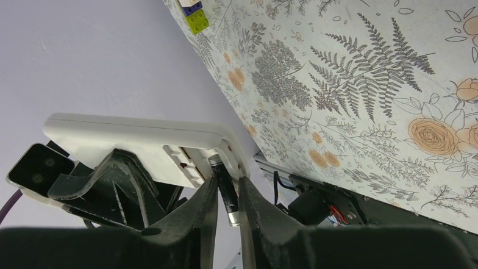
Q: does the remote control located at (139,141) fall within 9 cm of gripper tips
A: Yes
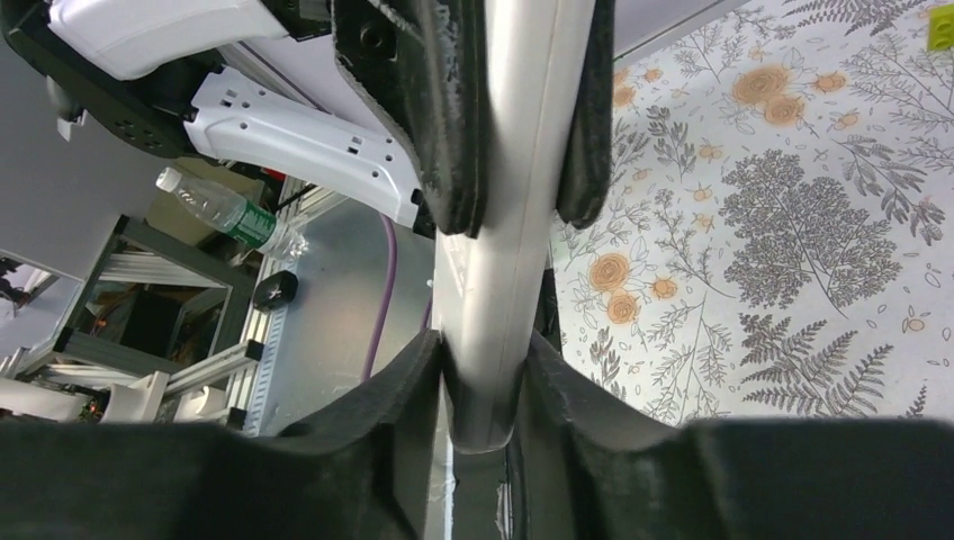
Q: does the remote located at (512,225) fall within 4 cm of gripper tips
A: No
